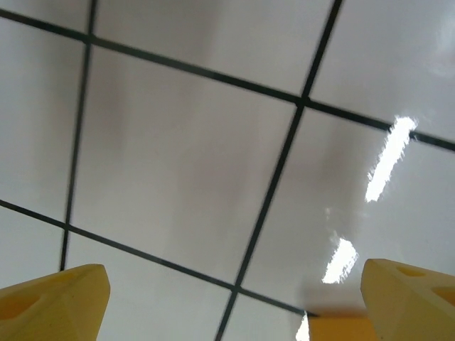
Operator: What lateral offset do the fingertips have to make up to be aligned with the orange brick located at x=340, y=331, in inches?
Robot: 2.0 in right.
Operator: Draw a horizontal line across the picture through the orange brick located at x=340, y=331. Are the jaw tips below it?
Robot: No.
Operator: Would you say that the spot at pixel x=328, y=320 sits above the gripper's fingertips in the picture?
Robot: No.
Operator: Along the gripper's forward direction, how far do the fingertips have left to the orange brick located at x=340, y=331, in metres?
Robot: About 0.014 m.
